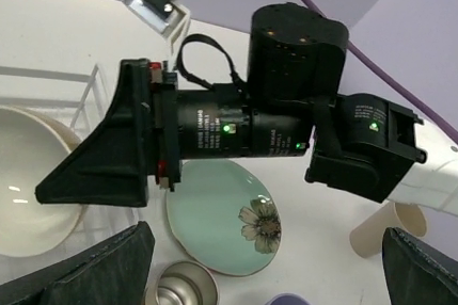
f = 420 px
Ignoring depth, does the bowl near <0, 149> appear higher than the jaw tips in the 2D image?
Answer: yes
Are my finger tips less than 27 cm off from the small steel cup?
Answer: no
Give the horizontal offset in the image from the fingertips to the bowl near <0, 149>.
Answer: left 22.1 cm
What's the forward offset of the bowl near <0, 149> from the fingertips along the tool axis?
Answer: 14.6 cm
